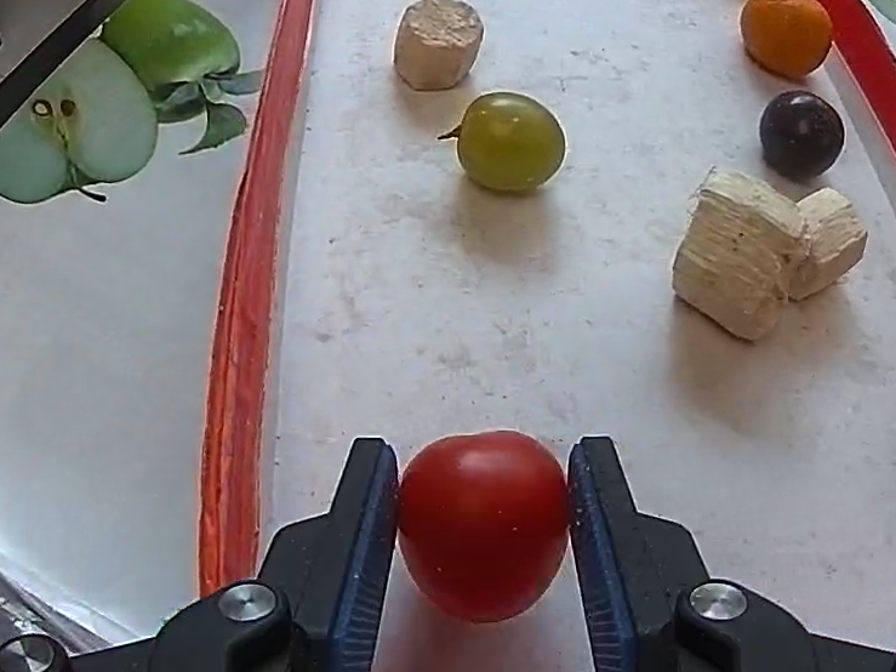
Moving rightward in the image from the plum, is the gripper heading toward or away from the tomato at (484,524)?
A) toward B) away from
B
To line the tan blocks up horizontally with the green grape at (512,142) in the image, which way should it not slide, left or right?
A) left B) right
B
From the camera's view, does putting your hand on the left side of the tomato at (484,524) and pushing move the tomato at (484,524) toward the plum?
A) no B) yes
B
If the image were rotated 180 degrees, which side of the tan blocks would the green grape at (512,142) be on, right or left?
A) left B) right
B
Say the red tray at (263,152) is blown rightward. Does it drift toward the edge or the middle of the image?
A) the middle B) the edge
A
